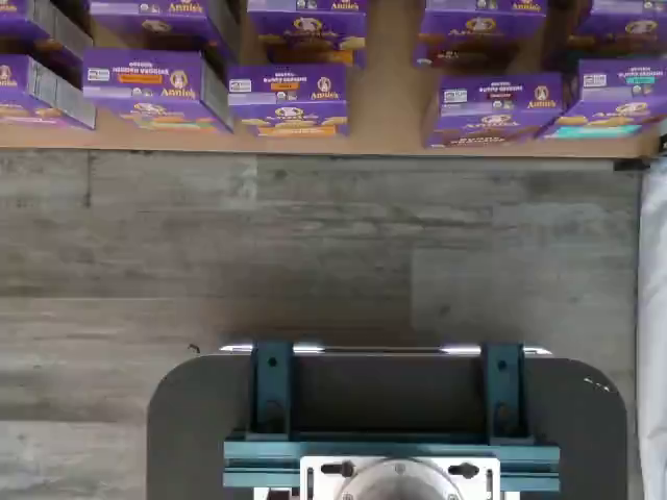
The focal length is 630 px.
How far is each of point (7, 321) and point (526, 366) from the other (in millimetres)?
814

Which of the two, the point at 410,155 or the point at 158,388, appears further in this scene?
the point at 410,155

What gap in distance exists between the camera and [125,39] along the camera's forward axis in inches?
31.89

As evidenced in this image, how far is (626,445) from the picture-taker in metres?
0.655

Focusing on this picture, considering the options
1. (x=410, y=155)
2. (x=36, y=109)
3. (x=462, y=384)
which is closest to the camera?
(x=462, y=384)

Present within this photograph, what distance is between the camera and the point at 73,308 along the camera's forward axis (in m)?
1.013

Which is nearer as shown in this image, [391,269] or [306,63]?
[306,63]

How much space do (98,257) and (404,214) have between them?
49.5 cm

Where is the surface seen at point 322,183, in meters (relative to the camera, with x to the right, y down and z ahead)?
(-0.032, -0.123, 0.997)

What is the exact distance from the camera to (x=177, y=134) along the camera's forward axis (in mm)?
941

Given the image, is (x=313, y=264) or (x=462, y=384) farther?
(x=313, y=264)

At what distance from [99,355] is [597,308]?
0.790 metres

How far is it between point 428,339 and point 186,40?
0.558 m

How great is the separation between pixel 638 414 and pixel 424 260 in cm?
40.2

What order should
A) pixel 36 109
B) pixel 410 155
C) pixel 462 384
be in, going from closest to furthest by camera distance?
pixel 462 384
pixel 36 109
pixel 410 155

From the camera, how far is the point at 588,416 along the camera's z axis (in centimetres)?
65.5

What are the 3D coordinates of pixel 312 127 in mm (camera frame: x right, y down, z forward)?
(-41, -181, 851)

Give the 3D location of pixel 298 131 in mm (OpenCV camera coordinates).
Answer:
(-61, -181, 879)

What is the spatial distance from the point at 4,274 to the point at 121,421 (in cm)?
30.1

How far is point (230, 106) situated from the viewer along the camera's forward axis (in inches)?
28.97

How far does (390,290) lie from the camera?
0.995 m

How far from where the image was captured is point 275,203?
100.1cm

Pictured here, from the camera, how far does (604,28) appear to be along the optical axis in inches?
29.55
